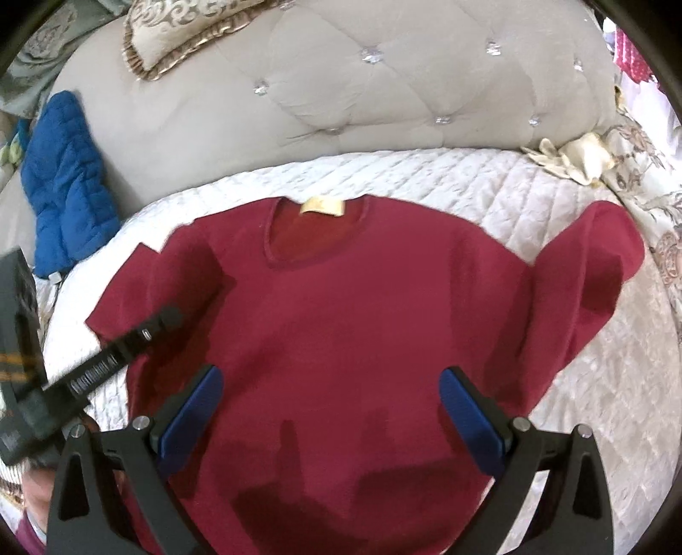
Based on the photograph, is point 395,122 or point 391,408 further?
point 395,122

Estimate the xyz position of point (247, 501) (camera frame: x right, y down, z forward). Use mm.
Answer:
(-57, 146, 131)

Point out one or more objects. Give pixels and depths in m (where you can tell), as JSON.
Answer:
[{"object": "blue padded garment", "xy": [64, 183]}, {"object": "red shirt", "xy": [362, 324], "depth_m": 0.187}, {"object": "patterned cushion", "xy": [179, 25]}, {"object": "white quilted bedcover", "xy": [426, 179], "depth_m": 0.266}, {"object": "beige tufted headboard", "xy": [341, 94], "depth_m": 0.267}]

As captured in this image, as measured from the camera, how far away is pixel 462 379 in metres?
0.091

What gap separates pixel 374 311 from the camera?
0.623 feet

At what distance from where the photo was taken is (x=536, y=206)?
0.209 m

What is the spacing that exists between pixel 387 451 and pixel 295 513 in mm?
76

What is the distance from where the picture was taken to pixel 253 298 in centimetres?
22.3

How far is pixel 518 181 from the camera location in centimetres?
23.5

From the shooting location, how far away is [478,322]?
0.532ft

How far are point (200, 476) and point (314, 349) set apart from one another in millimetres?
138

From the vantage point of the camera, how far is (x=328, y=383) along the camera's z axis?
6.67 inches

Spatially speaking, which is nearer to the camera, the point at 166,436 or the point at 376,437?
the point at 166,436

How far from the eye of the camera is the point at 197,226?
29.3 cm

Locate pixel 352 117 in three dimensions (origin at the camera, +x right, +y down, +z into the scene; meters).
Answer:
(0.031, -0.233, 0.294)

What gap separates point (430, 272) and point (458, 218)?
0.067 meters

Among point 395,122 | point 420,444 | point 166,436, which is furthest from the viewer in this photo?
point 395,122

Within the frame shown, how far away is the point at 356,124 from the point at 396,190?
5.07 inches
